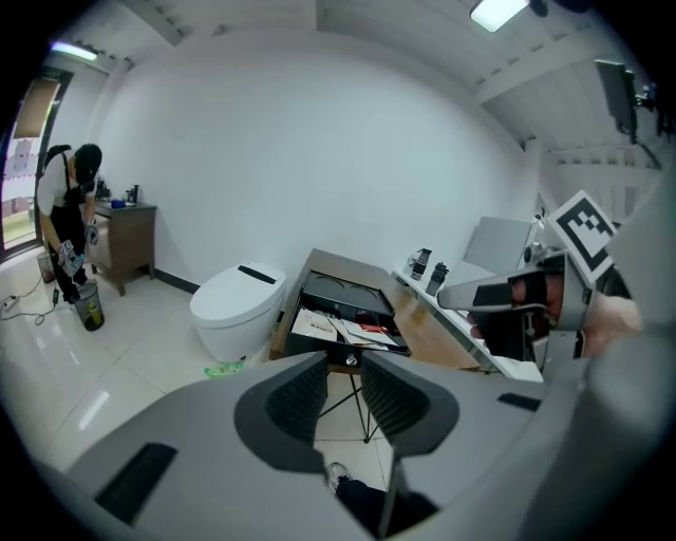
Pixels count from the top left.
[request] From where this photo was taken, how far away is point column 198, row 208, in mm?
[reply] 974
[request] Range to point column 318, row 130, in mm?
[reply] 893
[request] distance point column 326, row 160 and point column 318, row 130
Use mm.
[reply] 236
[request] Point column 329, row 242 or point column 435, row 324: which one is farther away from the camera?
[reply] point column 329, row 242
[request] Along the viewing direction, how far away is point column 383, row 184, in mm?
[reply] 1042
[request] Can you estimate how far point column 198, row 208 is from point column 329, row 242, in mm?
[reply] 1109
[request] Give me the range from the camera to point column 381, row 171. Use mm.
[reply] 1013
